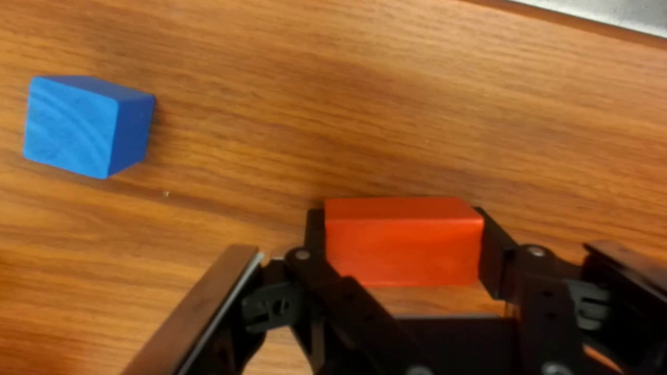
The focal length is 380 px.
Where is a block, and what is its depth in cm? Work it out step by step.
Pixel: (404, 252)
Opposite edges: (404, 197), (405, 286)
Span in the image = sqrt((405 - 404)^2 + (286 - 197)^2) = 89 px
Actual span: about 3.6 cm
Depth = focal length * actual span / span in the image = 380 * 3.6 / 89 = 15.4 cm
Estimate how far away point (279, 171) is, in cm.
16.6
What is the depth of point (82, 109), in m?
0.132
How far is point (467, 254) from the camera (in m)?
0.146
